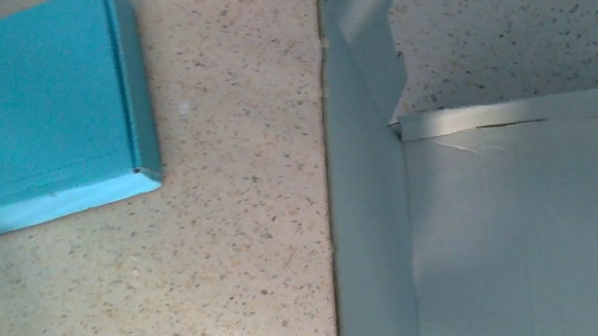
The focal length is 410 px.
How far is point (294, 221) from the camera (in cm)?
26.1
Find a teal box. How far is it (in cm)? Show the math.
Location: (69, 141)
Endpoints: (36, 6), (74, 211)
Size in pixels = √((74 - 36)² + (211 - 6)²) = 208 px
Actual size ≈ 13.9 cm
Distance = focal length · actual size / size in pixels = 410 · 13.9 / 208 = 27.4 cm
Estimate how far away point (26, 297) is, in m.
0.300
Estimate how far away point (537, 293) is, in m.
0.232
